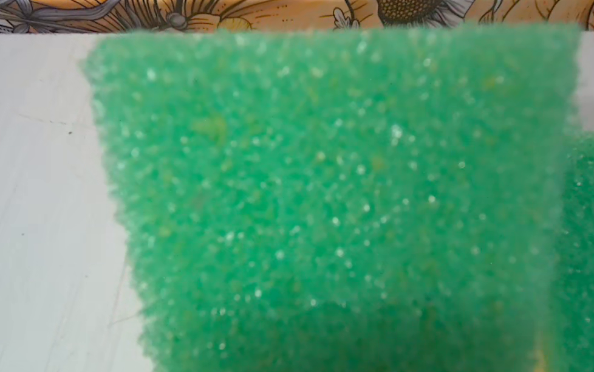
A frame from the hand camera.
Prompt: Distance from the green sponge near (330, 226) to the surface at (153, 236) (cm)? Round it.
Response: 3 cm

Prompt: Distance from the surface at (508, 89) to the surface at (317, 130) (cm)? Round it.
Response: 3 cm

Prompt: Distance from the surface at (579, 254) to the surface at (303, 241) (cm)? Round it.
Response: 10 cm

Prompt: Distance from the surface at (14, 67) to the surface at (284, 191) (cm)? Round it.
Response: 21 cm

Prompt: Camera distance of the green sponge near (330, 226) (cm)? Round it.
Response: 6 cm

